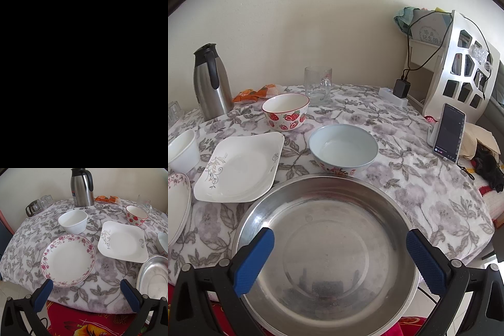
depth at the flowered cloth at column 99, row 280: 20.6 centimetres
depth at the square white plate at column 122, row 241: 25.6 centimetres
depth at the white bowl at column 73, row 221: 34.3 centimetres
